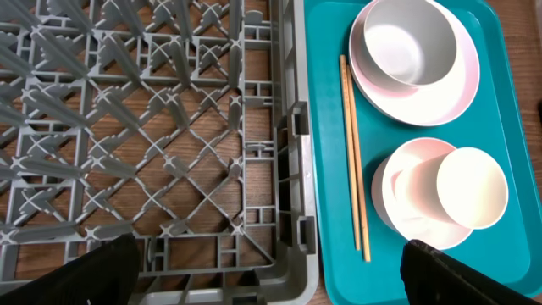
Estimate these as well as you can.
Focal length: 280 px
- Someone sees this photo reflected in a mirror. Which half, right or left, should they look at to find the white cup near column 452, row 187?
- left
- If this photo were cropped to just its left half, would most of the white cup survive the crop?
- no
